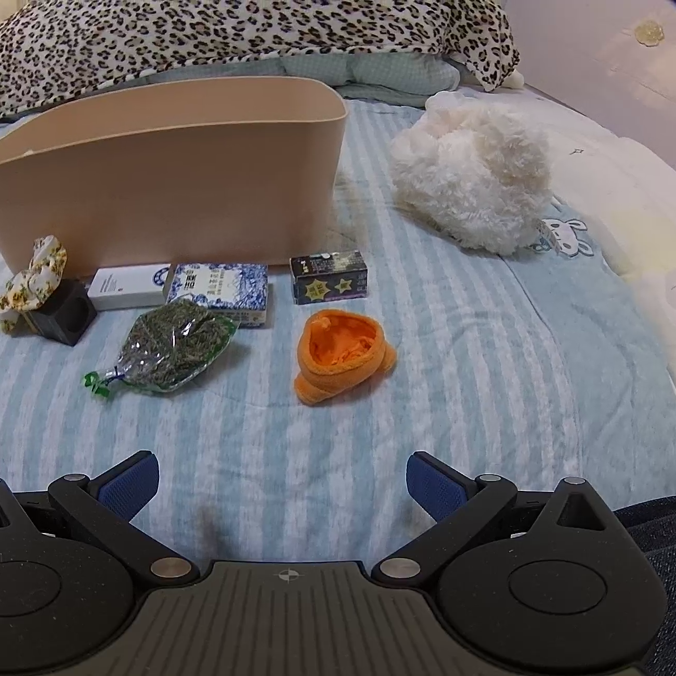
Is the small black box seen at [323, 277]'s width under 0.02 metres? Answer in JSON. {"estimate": false}
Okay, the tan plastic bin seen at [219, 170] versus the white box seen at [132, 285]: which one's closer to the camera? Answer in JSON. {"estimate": "tan plastic bin"}
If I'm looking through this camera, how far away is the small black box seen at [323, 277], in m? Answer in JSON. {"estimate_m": 0.245}
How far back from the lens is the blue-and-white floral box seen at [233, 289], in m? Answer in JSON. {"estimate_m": 0.235}
